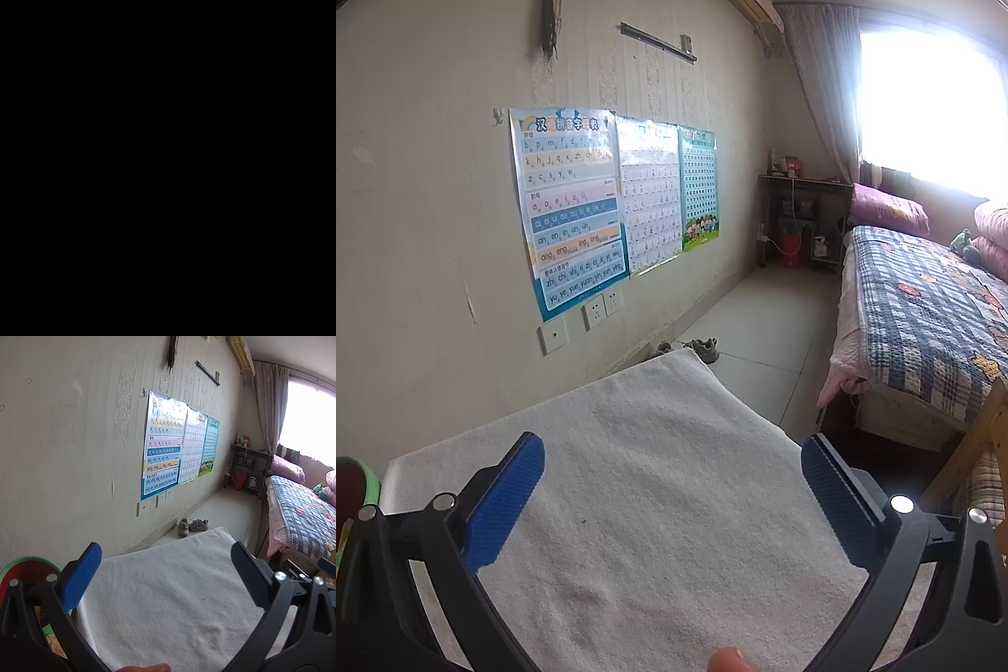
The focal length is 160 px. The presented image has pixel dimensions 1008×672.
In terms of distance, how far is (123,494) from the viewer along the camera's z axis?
76.1 cm

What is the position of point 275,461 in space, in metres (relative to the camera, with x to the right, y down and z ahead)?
(1.604, -0.616, 1.901)

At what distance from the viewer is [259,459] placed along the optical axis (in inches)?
93.76

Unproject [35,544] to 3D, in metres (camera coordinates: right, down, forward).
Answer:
(-0.489, 0.154, 0.422)

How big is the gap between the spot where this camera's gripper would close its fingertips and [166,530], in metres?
1.158

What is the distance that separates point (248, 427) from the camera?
91.40 inches

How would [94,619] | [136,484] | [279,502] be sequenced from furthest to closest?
1. [279,502]
2. [136,484]
3. [94,619]

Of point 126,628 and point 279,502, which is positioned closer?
point 126,628

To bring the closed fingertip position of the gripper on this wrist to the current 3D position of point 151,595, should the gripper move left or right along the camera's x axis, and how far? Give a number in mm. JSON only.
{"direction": "left", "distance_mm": 38}

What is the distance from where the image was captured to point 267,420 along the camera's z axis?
2.010 meters

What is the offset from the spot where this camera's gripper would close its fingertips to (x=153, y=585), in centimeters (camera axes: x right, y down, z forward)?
(-3.7, 17.3, 22.8)

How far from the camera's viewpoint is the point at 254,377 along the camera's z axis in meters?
1.830

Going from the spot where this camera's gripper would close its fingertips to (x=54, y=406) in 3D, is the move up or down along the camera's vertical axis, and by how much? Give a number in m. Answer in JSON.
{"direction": "up", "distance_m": 0.332}

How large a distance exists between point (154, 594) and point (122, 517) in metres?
0.538

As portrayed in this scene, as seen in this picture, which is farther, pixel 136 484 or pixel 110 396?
pixel 136 484

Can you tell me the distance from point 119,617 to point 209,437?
1.548 meters

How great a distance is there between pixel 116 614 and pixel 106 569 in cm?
13.6

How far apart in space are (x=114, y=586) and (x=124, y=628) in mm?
118

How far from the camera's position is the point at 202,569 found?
0.422 meters

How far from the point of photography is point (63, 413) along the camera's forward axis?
0.369 meters

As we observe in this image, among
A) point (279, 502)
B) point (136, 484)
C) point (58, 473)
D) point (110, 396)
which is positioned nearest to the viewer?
point (58, 473)

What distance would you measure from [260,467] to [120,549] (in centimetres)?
259.2

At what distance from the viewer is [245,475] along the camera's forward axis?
2441 millimetres

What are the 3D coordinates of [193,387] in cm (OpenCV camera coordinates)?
(17.8, -82.5, 89.0)

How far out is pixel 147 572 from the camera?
1.291 feet

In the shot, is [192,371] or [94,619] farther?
[192,371]

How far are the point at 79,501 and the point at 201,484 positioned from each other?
1.309m
